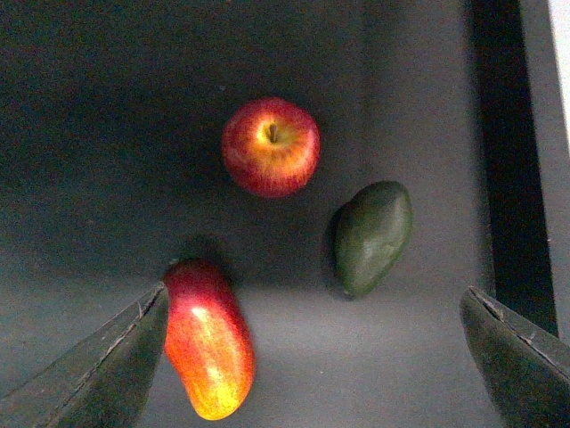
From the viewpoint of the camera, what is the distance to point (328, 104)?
0.350m

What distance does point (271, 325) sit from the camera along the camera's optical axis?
0.302 metres

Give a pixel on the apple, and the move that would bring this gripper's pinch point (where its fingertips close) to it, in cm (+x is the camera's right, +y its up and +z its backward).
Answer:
(270, 147), offset (-2.0, 7.8, -17.8)

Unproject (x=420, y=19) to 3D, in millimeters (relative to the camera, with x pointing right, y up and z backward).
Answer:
(146, 215, -379)

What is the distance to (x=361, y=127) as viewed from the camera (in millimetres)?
345

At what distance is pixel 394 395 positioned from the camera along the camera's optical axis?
29.5 centimetres

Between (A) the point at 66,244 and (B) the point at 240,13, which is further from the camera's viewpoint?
(B) the point at 240,13

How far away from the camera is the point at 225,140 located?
0.285 meters

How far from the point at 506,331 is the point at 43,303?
0.343 metres

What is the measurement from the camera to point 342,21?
1.230ft

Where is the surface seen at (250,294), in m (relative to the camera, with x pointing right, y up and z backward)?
(-0.030, -0.066, -0.307)

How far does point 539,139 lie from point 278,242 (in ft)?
0.737

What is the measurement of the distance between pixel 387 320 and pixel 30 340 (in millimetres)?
302

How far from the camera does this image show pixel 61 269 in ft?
1.010

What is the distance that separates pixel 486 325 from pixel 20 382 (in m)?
0.350

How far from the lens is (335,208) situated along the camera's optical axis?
32.4cm

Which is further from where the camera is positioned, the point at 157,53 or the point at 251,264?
the point at 157,53

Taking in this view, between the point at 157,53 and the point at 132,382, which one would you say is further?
the point at 157,53
